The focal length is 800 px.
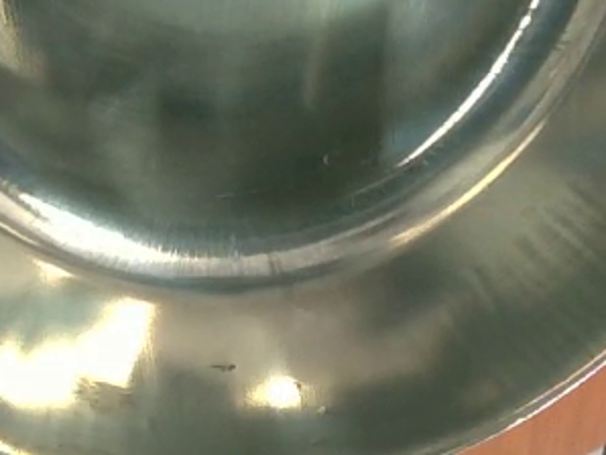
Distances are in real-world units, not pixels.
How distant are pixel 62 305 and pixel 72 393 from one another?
0.013 m

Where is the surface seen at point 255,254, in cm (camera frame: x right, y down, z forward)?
(-0.7, 0.4, 10.8)

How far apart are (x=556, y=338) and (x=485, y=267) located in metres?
0.013

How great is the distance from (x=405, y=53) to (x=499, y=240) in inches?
1.08

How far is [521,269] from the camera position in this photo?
0.102m

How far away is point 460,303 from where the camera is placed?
4.00 inches

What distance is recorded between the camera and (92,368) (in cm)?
9.5

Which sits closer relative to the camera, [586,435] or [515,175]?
[515,175]

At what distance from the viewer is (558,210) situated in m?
0.105

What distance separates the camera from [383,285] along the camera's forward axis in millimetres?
105

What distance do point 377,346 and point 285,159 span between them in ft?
0.093

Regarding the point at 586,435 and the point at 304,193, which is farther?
the point at 586,435

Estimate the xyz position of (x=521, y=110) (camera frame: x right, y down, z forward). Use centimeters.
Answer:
(2.9, -1.5, 11.0)

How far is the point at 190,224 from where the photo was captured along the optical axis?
0.108 metres

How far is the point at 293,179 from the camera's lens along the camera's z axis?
0.110 metres

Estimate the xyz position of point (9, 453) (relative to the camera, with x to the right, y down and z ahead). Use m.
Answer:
(-0.032, 0.025, 0.084)

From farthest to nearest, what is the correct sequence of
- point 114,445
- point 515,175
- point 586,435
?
point 586,435
point 515,175
point 114,445

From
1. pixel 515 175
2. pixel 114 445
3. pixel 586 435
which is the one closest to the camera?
pixel 114 445

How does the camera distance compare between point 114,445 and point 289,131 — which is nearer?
point 114,445

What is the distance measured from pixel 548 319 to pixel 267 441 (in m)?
0.037

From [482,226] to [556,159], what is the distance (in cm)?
1.3

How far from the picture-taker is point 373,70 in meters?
0.109

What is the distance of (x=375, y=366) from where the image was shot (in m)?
0.098
